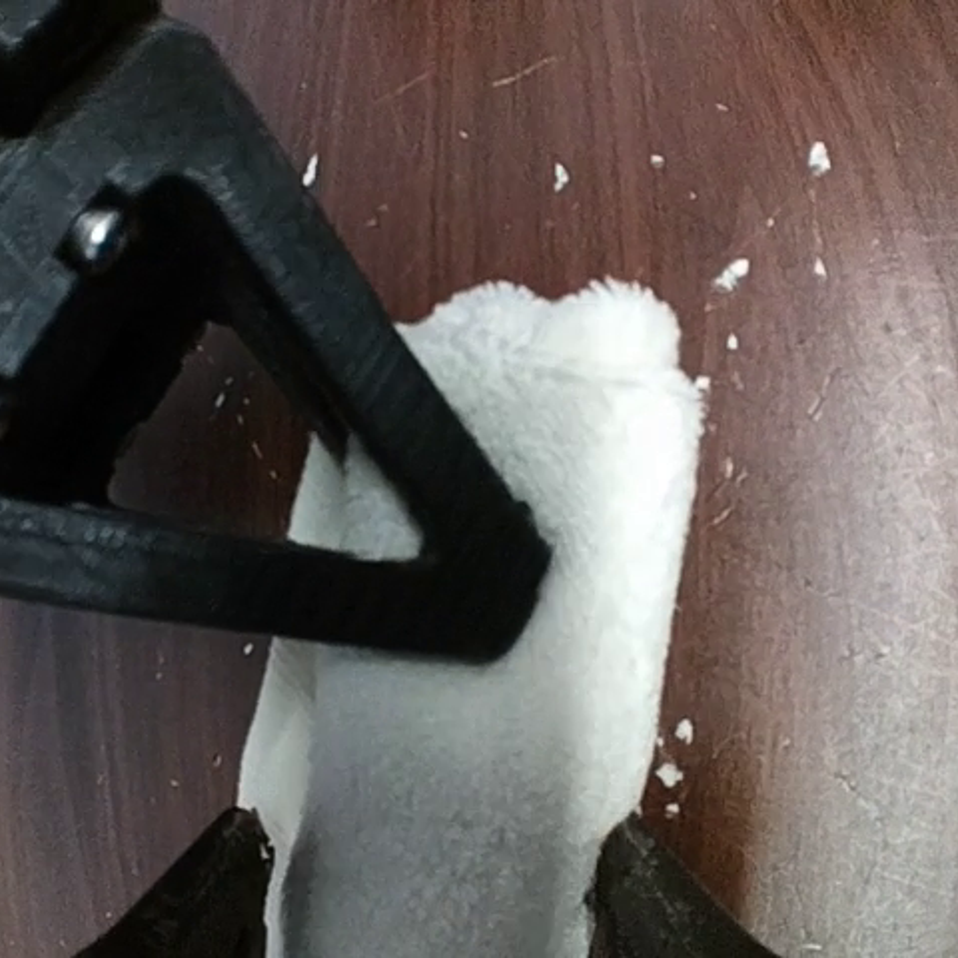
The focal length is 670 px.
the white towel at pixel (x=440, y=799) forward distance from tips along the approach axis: 0.4 in.
